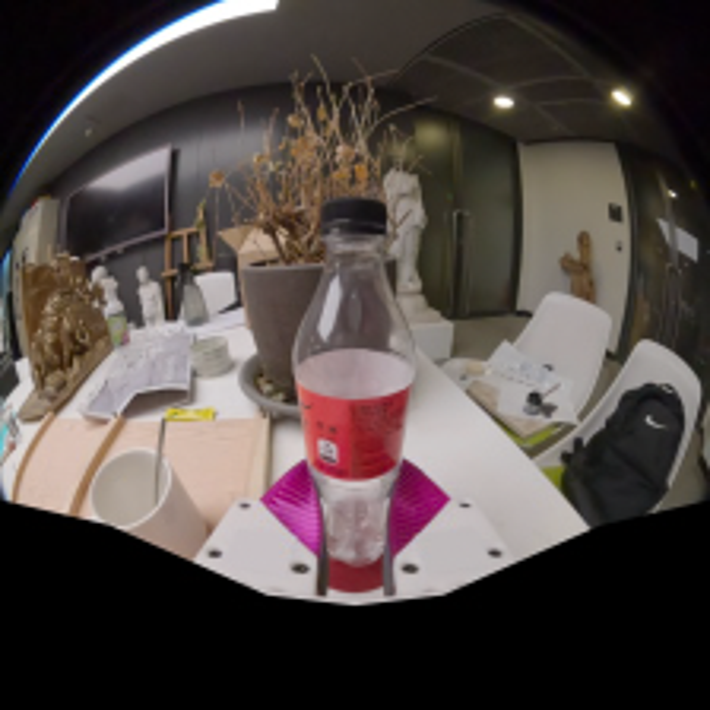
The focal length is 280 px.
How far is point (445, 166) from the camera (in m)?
2.347
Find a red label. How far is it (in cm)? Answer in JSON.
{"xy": [350, 438], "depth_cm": 9.8}
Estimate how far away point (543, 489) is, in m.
0.218
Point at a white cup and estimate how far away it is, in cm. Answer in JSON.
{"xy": [179, 521], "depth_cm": 13.5}
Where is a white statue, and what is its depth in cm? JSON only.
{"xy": [150, 293], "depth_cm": 167.8}
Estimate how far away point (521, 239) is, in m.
2.903
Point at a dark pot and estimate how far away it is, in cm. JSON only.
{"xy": [277, 299], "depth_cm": 30.4}
